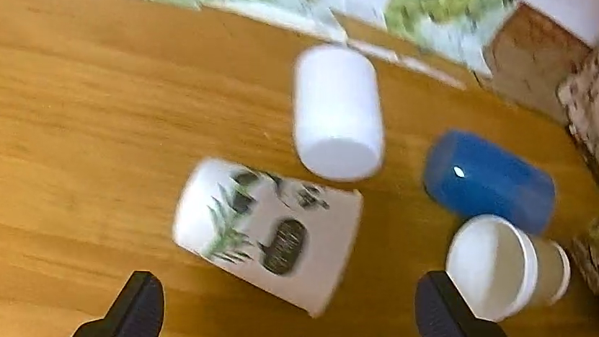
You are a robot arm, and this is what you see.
**If someone pokes the right side of the plain white cup at x=336, y=123 from the camera's perspective, does it slide closer or farther with respect to the blue cup at x=490, y=181?**
farther

**If the blue cup at x=490, y=181 were perfectly sharp in this shot, would any blur on the plant-printed white cup at x=267, y=234 come from it being in front of the focus or behind the focus?**
in front of the focus

**Starting at the middle of the photo, does the path to the blue cup at x=490, y=181 head towards or away from the right border?**
towards

**Which way must the camera pan, right or left, for the brown-sleeved paper cup at x=506, y=268 to leave the frame without ever passing the middle?**
left

**Seen from the reverse side of a transparent slide of this photo, which side of the brown-sleeved paper cup at x=506, y=268 is the plain white cup at x=336, y=123 on: right or left?**
right

